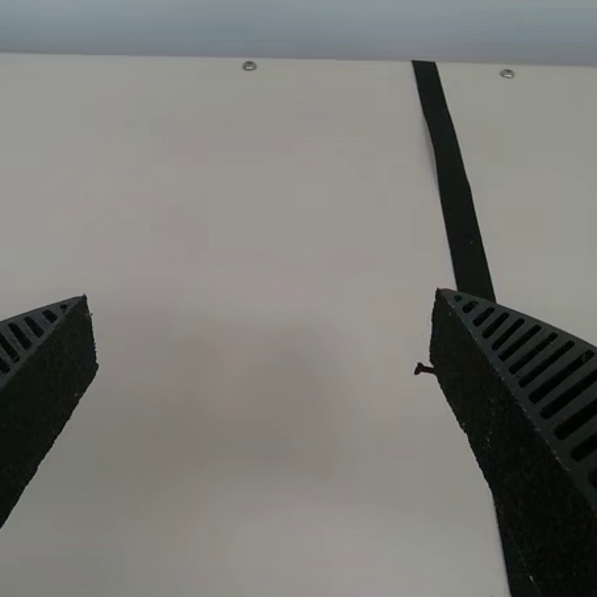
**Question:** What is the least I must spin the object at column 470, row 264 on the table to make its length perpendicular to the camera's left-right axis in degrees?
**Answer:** 1

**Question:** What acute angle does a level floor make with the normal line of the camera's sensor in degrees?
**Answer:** 52

